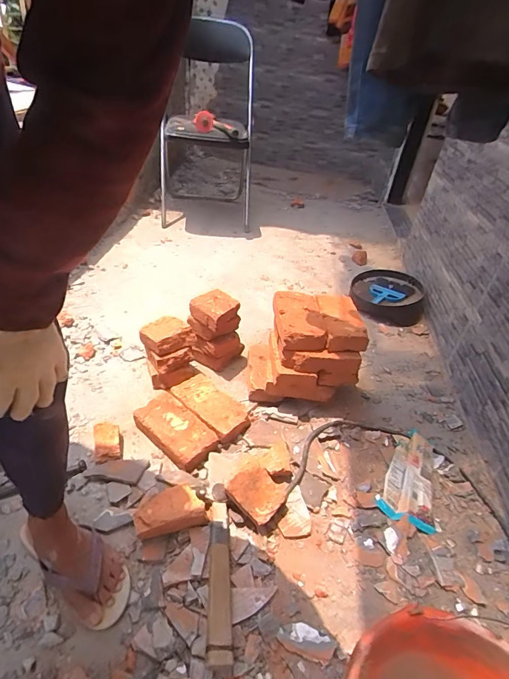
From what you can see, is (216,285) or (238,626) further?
(216,285)

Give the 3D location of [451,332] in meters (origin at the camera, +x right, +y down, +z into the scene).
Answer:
(0.622, -0.023, 1.228)

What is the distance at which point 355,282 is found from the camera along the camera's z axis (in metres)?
1.559

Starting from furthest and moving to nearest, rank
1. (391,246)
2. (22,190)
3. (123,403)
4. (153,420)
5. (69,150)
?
1. (391,246)
2. (123,403)
3. (153,420)
4. (22,190)
5. (69,150)

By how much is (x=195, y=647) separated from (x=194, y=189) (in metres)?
2.258

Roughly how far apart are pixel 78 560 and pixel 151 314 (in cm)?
82.6

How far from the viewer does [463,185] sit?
4.378 ft

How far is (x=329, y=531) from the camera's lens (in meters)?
0.773

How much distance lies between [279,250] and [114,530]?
4.701 ft

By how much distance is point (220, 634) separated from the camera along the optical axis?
0.620m

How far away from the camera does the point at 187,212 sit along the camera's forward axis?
2.189m

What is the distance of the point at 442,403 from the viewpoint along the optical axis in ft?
3.641

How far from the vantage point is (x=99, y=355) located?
1.136 m

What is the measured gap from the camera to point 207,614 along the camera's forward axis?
644 millimetres

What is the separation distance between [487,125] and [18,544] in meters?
1.102

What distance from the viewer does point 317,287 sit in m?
1.599

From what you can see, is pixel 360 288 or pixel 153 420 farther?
pixel 360 288

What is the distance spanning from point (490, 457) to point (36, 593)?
3.219ft

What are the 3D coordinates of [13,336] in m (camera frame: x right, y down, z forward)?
(-0.249, -0.003, 0.402)

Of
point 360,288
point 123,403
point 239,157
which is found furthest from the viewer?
point 239,157

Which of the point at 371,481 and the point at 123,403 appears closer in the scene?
the point at 371,481

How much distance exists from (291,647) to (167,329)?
0.716 metres

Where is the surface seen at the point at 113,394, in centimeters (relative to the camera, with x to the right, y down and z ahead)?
(-37.5, 14.5, 103.4)
